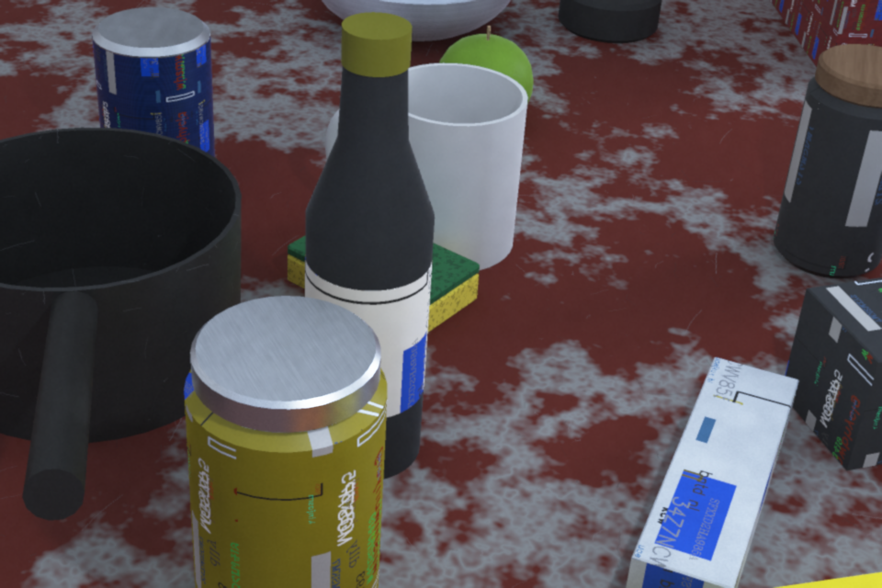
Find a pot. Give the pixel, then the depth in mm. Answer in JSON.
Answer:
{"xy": [142, 324], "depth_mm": 666}

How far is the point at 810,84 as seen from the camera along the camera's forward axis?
83.4cm

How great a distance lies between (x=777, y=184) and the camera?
973mm

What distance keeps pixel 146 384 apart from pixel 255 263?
17.4cm

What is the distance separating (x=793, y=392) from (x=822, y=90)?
8.46 inches

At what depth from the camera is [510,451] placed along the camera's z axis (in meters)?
0.709

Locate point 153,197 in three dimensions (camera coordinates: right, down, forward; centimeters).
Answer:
(-16.8, -5.7, 79.6)

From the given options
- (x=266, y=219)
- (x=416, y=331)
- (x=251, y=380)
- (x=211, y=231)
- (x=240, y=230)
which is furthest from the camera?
(x=266, y=219)

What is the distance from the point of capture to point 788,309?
838 millimetres

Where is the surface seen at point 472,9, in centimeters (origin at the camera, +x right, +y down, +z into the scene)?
(2.6, -22.9, 109.5)

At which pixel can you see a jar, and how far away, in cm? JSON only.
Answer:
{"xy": [286, 446], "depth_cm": 50.6}

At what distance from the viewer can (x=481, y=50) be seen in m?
0.979

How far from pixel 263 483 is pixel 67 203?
34.5 cm

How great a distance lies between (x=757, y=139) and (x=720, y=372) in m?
0.366

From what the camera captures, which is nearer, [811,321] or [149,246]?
[811,321]

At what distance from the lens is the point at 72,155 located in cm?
78.2

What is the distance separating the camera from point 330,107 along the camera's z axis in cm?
103.4

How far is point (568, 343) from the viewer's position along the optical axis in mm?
794

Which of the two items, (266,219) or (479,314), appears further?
(266,219)
